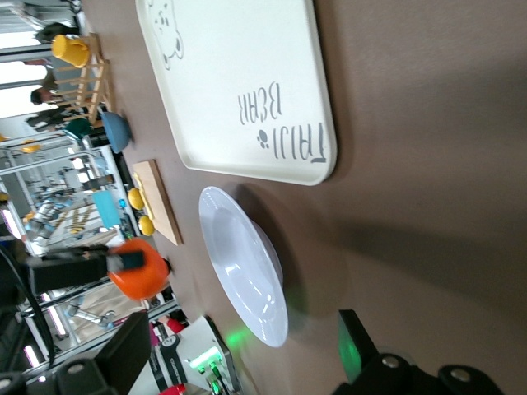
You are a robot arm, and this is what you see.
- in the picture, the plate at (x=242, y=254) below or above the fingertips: above
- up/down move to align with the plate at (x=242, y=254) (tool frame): 5.5 centimetres down
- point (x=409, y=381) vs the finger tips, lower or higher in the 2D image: lower
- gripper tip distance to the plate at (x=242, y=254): 29.8 centimetres
